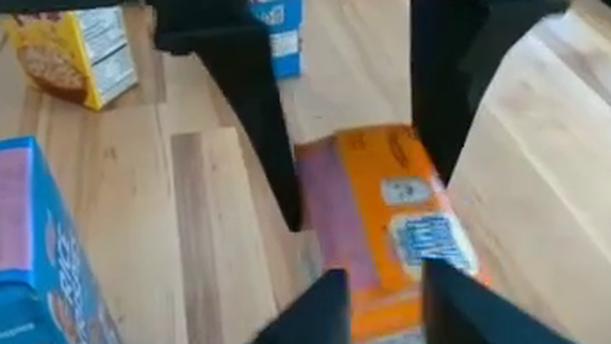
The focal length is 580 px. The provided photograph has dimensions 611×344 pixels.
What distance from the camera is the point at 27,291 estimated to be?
146 mm

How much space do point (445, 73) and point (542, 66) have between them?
1.009 ft

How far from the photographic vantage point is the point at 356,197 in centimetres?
16.1

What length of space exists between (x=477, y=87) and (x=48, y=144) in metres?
0.305

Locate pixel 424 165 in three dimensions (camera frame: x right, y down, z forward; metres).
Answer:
(0.036, -0.002, 0.171)

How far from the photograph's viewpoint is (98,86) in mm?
404

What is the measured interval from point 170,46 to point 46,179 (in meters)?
0.074

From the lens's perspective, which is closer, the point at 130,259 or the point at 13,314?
the point at 13,314

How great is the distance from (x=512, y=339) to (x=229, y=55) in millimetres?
113

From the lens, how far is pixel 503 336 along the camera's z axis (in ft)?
0.233

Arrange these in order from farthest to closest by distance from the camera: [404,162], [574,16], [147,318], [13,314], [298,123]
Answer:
[574,16]
[298,123]
[147,318]
[404,162]
[13,314]

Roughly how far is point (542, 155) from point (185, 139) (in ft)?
0.777

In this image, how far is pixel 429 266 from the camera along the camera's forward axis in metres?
0.098

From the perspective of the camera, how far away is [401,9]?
0.530m

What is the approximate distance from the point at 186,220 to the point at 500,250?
0.176m

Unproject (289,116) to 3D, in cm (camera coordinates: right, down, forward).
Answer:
(-1.0, -3.9, 40.7)

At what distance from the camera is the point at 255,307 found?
11.24 inches

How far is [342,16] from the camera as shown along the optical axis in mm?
519

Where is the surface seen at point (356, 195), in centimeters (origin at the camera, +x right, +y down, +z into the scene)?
(1.5, 0.7, 16.2)

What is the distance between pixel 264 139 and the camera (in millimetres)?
175

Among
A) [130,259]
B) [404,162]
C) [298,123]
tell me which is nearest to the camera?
[404,162]

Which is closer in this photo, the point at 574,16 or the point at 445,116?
the point at 445,116

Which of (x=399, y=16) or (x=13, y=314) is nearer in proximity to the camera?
(x=13, y=314)
